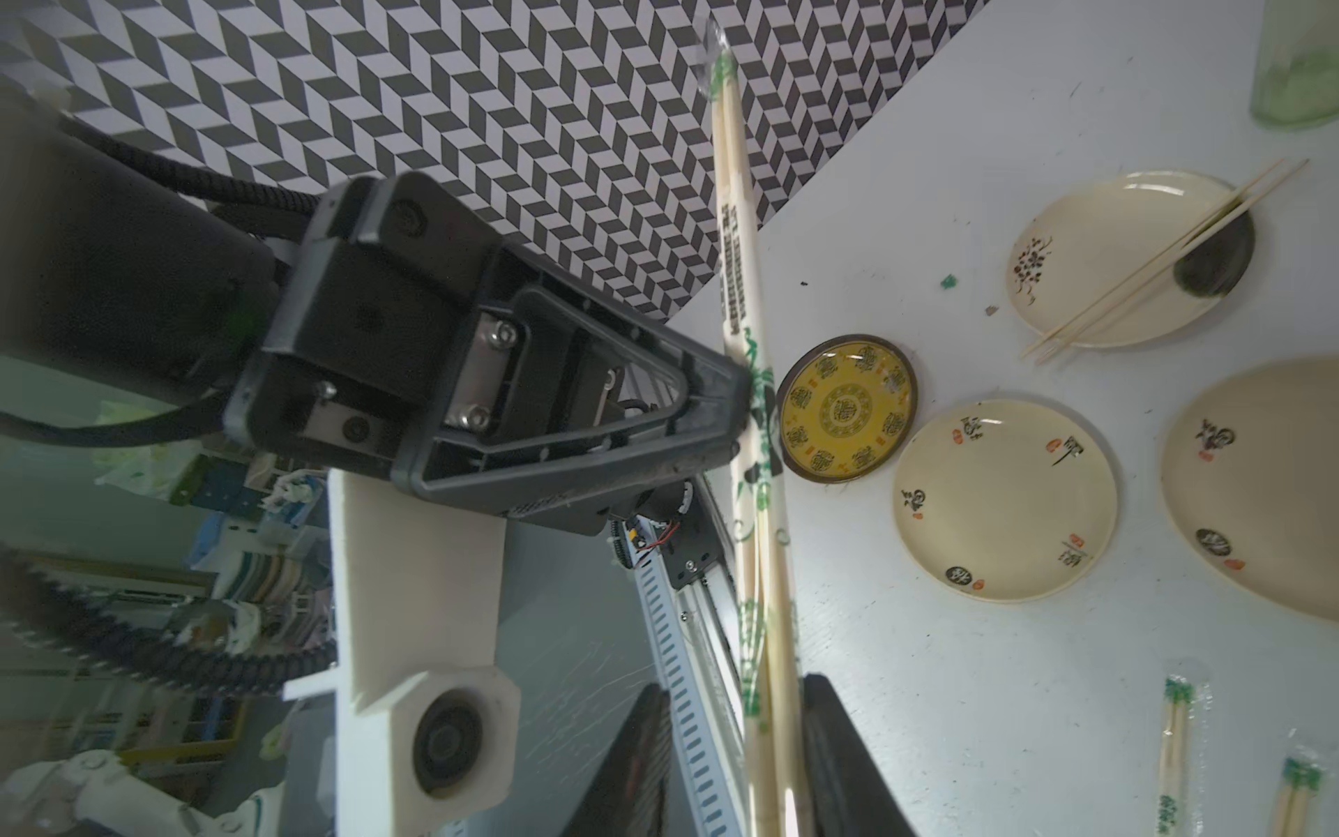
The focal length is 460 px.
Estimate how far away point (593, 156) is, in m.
0.553
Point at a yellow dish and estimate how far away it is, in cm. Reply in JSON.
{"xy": [848, 390], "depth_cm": 47.0}
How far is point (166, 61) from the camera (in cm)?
40.2
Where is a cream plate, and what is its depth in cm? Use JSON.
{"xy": [1109, 224], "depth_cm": 40.2}
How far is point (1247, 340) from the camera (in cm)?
32.5
